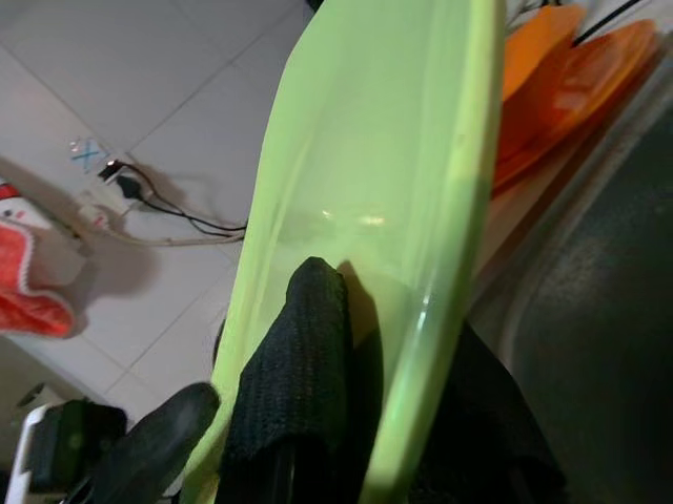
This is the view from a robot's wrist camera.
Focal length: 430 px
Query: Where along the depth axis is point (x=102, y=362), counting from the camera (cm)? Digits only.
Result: 74.1
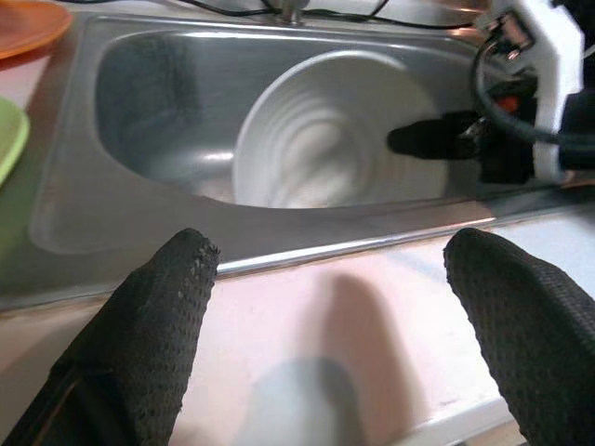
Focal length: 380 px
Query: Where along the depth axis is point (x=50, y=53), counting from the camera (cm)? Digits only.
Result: 28.6
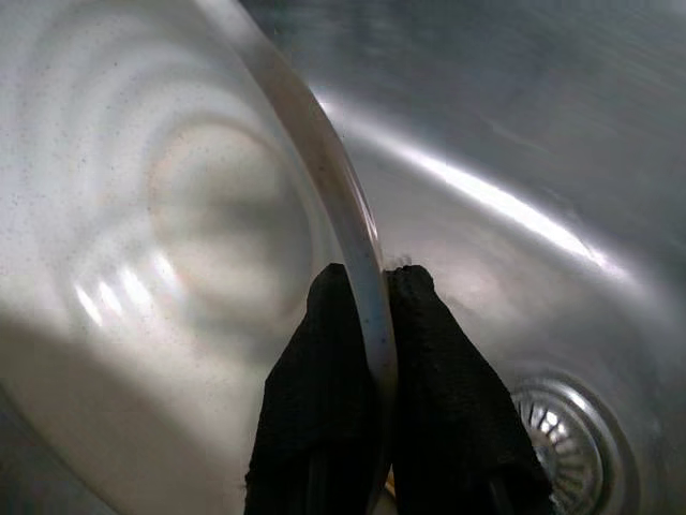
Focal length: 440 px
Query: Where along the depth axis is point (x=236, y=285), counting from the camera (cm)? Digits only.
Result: 14.4
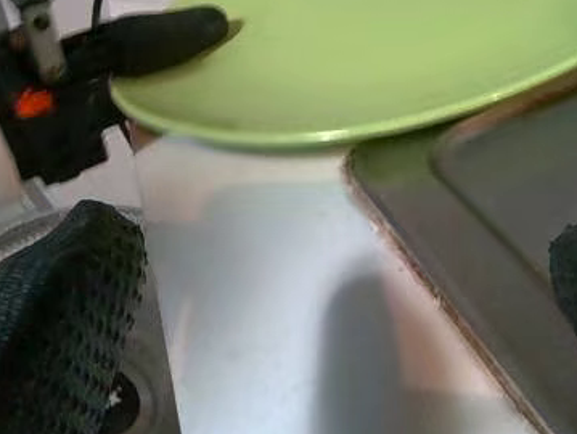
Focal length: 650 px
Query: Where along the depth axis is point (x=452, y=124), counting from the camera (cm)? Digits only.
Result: 17.7
